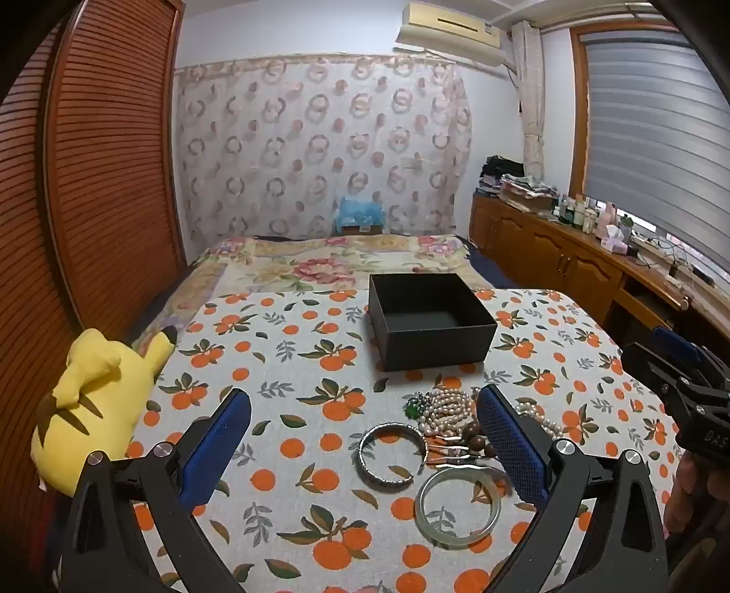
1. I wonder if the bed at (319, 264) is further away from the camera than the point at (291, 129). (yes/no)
no
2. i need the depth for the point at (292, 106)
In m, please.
Around 1.599 m.
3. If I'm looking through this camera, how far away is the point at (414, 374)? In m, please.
The point at (414, 374) sits about 0.303 m away.
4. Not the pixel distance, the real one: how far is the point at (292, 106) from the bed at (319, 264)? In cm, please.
Estimated: 136.8 cm.
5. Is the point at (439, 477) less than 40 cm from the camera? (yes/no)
yes
